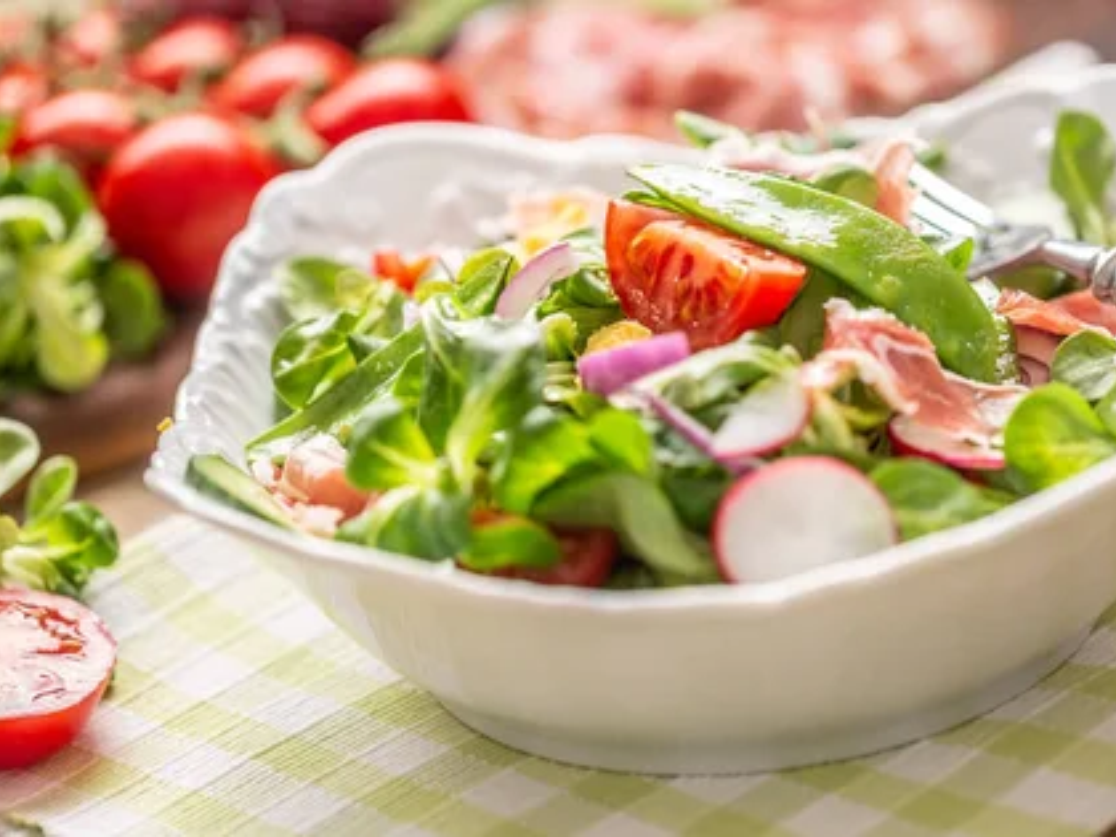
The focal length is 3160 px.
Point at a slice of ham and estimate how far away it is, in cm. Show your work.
Pixel: (920, 386)
Edge pixels: (825, 309), (1000, 455)
Apparent size = √((1000 - 825)² + (455 - 309)²) = 228 px
True size ≈ 4.1 cm
Distance from the camera = focal length · true size / apparent size = 3160 · 4.1 / 228 = 56.8 cm
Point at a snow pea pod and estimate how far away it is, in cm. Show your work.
Pixel: (843, 253)
Edge pixels: (639, 166), (1000, 336)
Apparent size = √((1000 - 639)² + (336 - 166)²) = 399 px
True size ≈ 7.4 cm
Distance from the camera = focal length · true size / apparent size = 3160 · 7.4 / 399 = 58.6 cm
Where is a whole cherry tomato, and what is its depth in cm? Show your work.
Pixel: (182, 197)
Edge pixels: (150, 269), (219, 118)
Apparent size = √((219 - 150)² + (269 - 118)²) = 166 px
True size ≈ 4.4 cm
Distance from the camera = focal length · true size / apparent size = 3160 · 4.4 / 166 = 83.8 cm
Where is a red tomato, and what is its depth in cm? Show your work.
Pixel: (694, 275)
Edge pixels: (607, 248), (787, 304)
Apparent size = √((787 - 607)² + (304 - 248)²) = 189 px
True size ≈ 3.5 cm
Distance from the camera = focal length · true size / apparent size = 3160 · 3.5 / 189 = 58.5 cm
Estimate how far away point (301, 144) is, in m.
0.872
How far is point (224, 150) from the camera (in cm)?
83.5
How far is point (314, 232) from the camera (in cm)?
73.6
